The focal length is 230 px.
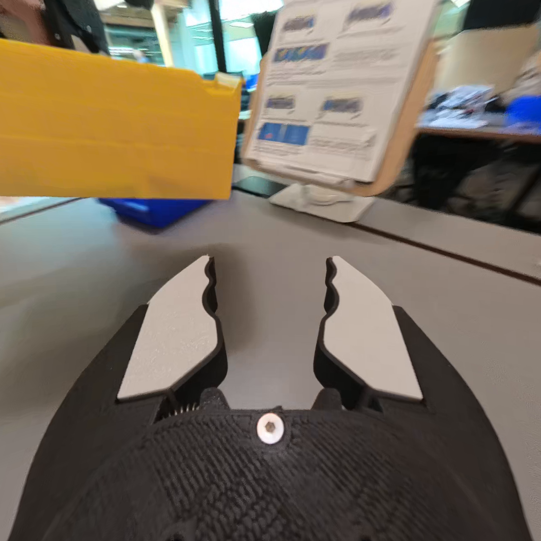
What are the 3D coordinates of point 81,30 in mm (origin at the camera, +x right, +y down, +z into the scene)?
(-221, -282, 266)

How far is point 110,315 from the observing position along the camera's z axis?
0.323m

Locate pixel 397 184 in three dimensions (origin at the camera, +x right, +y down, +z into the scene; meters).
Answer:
(1.434, -0.973, 2.565)

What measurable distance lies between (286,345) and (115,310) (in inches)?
9.96

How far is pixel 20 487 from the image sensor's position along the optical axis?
18.9 centimetres

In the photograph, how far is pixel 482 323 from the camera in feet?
0.962

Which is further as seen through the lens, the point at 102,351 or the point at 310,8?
the point at 310,8

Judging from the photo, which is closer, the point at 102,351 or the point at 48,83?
the point at 102,351

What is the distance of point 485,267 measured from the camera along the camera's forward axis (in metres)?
0.378

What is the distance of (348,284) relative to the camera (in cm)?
10.1

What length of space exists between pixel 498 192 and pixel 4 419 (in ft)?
9.519

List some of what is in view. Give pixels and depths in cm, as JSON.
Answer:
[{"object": "wooden board stand", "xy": [330, 96], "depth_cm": 40.9}]

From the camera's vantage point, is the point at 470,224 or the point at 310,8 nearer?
the point at 310,8

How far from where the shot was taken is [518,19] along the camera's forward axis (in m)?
0.968

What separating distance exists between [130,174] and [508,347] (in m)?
0.444

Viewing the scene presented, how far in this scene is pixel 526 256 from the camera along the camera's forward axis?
1.284ft

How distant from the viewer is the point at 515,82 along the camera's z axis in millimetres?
1084

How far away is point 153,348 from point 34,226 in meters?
0.696
